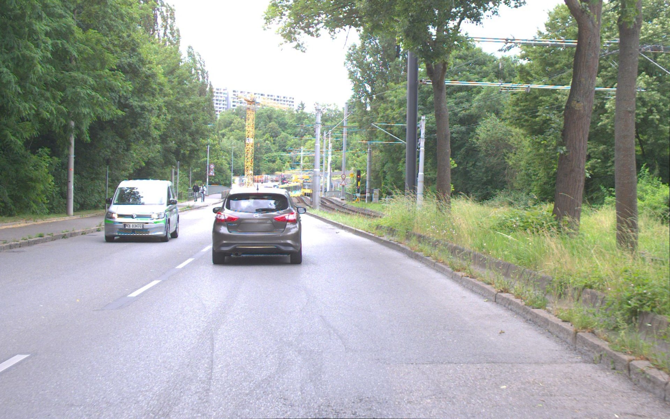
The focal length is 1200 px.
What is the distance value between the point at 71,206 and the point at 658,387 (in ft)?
154

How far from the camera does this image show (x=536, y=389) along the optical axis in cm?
917

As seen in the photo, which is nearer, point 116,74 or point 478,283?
point 478,283

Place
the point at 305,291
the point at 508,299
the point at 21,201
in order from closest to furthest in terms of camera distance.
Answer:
the point at 508,299, the point at 305,291, the point at 21,201

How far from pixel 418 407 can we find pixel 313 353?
2760 mm

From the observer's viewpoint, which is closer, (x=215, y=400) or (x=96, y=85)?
(x=215, y=400)

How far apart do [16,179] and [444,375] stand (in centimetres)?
4089

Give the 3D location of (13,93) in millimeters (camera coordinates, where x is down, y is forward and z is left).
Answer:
(-3379, 36394, 9708)

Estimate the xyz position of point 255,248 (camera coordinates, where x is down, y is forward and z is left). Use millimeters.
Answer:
(810, 22447, 1449)

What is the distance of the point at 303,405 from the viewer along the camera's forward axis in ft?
27.9

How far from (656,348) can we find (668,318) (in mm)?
1014

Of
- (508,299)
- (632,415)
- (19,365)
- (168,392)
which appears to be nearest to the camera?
(632,415)

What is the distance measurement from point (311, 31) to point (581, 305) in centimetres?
1934

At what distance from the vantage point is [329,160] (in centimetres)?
7465

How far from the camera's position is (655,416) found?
819cm

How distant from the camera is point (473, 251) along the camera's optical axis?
856 inches

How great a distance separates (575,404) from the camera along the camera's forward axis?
8.53 meters

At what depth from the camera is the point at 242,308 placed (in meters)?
15.2

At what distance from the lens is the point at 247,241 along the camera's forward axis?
2243 centimetres

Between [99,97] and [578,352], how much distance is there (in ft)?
116

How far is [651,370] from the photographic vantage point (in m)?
9.26

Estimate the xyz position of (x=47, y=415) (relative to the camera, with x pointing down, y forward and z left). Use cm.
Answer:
(139, 794, 189)

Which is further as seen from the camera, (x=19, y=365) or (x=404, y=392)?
(x=19, y=365)
